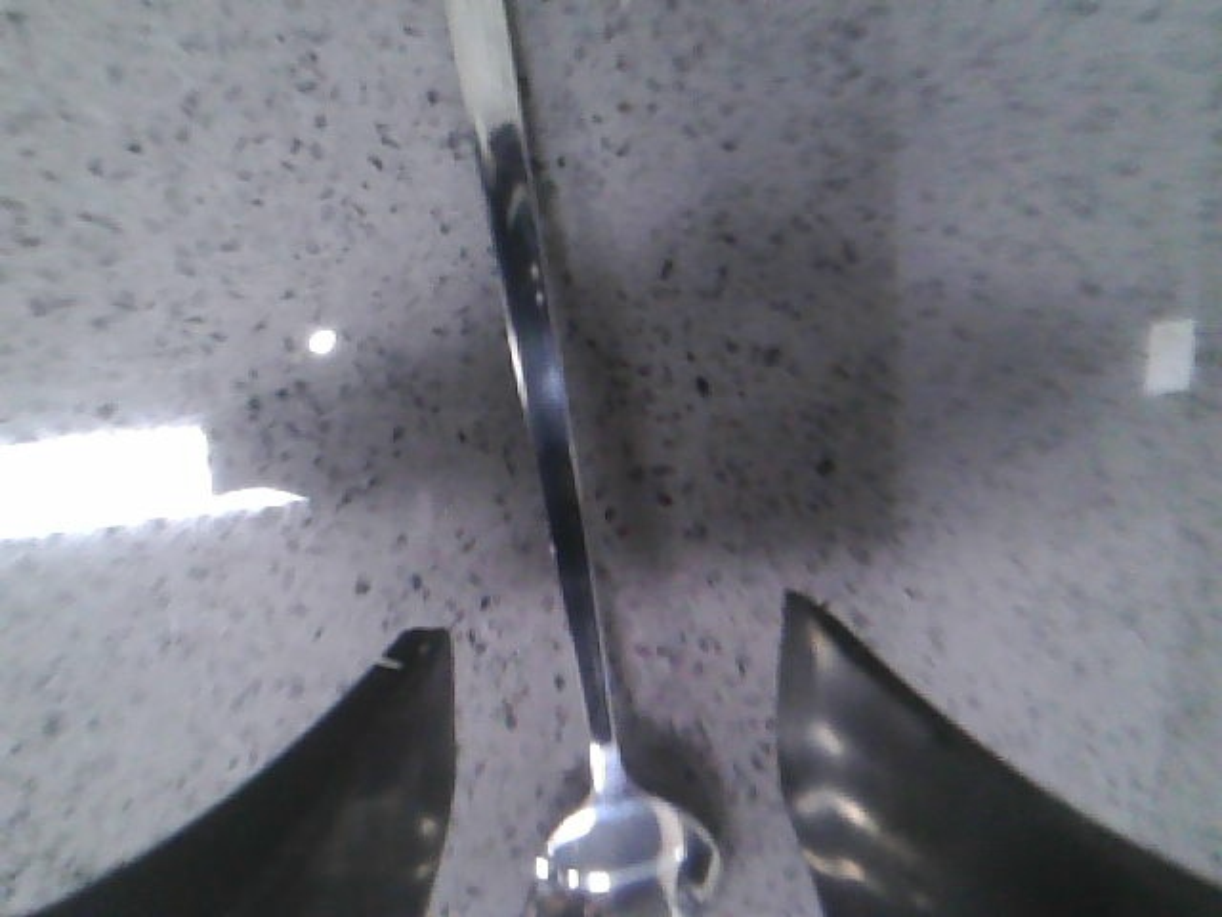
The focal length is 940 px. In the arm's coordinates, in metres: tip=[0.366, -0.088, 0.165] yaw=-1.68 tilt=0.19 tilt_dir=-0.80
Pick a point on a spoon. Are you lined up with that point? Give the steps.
Spoon: at (625, 854)
Spot straight below the gripper: (591, 563)
Offset right in the image ~ 0.005 m
Offset up in the image ~ -0.059 m
Image right, in the arm's axes = (cos(yaw), sin(yaw)) = (cos(-1.68), sin(-1.68)) = (-0.109, -0.994)
Image up, in the arm's axes = (-sin(yaw), cos(yaw)) = (0.994, -0.109)
Move = offset right * image right + offset up * image up = 0.005 * (-0.109, -0.994) + (-0.059) * (0.994, -0.109) = (-0.059, 0.001) m
New position = tip + move = (0.366, -0.088) + (-0.059, 0.001) = (0.307, -0.087) m
Distance to move = sqrt((-0.059)**2 + 0.001**2) = 0.059 m
Lined up (within 0.02 m)? 0.059 >= 0.02, so no
